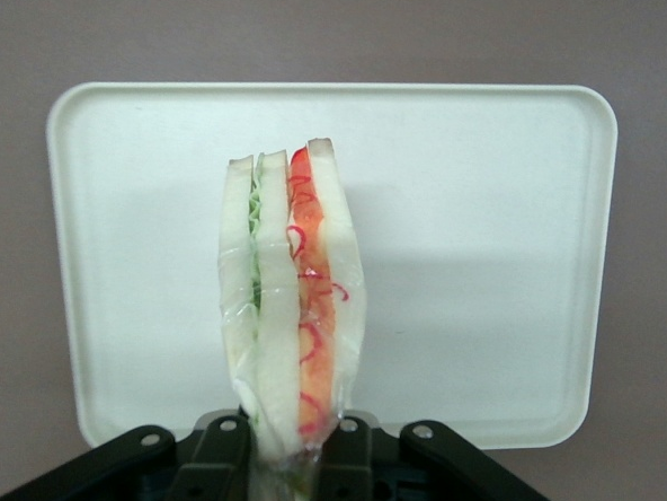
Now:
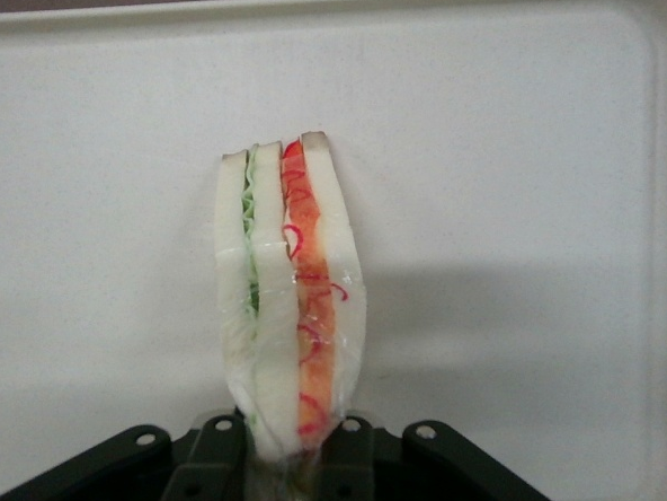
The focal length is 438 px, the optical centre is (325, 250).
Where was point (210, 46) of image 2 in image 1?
[303, 108]
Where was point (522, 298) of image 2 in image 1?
[493, 286]
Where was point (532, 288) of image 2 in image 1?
[500, 280]
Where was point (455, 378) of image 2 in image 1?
[446, 336]
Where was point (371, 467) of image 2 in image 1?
on the gripper
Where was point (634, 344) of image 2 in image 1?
[563, 320]
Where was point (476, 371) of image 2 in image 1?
[460, 332]
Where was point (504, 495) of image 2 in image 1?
on the gripper
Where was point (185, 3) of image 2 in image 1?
[290, 80]
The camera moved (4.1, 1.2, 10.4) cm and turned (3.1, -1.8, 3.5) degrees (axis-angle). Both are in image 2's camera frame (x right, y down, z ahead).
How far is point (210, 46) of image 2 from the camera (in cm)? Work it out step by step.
Match in image 1: (303, 108)
Lens distortion: small
Corrected for the turn = (303, 108) rotated by (-3.1, 1.8, -3.5) degrees = (309, 135)
Shift in x = 309 - 210 = 99 px
Pixels from centre = 309 - 325 = -16 px
Depth = (focal length × move right - pixels from centre × move ahead) / shift = (438 × 4.1 - (-16) × 10.4) / 99 = (1795.8 - (-166.4)) / 99 = 1962.2 / 99 = 19.8 cm
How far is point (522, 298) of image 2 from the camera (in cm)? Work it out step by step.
Match in image 1: (493, 286)
Lens distortion: small
Corrected for the turn = (493, 286) rotated by (-3.1, 1.8, -3.5) degrees = (513, 300)
Shift in x = 513 - 522 = -9 px, too small to triangulate
Depth ≈ 20.9 cm
